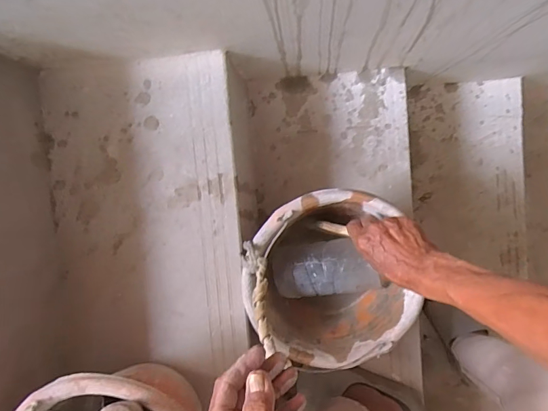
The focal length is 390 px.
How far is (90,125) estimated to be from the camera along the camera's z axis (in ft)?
1.85

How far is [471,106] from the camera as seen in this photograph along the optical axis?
0.84 m

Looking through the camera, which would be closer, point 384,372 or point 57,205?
point 57,205

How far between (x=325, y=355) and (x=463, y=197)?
0.50 metres

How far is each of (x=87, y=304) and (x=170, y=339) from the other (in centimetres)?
13.3

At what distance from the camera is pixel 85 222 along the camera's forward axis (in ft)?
1.90

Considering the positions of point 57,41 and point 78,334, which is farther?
point 78,334

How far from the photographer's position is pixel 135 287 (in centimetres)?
58.6

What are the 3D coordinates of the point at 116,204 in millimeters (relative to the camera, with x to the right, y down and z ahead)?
(-227, -1, 567)

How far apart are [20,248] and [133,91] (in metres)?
0.26

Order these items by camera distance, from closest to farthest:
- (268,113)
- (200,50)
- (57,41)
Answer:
(57,41), (200,50), (268,113)

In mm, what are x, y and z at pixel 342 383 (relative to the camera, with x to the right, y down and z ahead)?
(118, 304, 672)

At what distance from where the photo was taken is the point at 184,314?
0.58 meters

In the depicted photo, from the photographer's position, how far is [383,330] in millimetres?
562

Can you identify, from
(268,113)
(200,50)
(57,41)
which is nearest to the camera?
(57,41)

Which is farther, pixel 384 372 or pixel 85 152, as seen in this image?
pixel 384 372

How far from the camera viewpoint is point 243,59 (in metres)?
0.59

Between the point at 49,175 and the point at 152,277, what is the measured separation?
0.21m

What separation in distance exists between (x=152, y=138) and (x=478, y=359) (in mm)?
643

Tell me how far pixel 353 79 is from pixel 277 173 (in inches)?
8.38

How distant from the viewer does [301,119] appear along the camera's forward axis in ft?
2.34

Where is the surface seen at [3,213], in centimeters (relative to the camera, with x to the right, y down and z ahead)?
(-33.4, 1.0, 48.6)

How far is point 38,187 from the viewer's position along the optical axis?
1.798 feet
